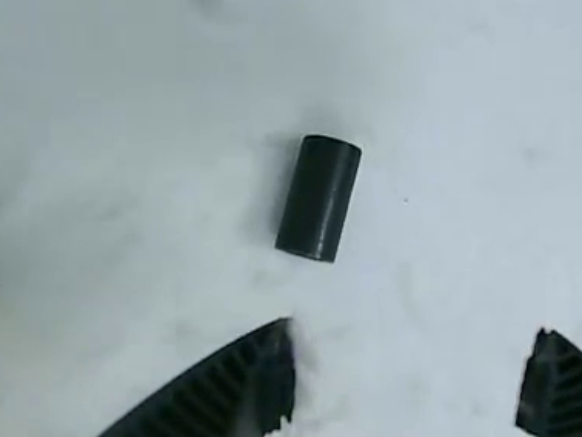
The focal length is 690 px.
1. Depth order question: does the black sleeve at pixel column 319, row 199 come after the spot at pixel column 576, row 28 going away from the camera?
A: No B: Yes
A: No
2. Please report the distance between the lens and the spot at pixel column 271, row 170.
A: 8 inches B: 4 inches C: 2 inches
A: 8 inches
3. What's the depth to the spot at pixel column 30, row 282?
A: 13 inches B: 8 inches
B: 8 inches
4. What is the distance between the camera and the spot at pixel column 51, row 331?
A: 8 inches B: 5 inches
A: 8 inches
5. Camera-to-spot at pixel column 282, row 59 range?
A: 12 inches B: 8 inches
B: 8 inches
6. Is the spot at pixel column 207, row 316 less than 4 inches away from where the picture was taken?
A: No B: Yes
A: No
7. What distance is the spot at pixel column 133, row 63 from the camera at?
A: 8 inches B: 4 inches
A: 8 inches
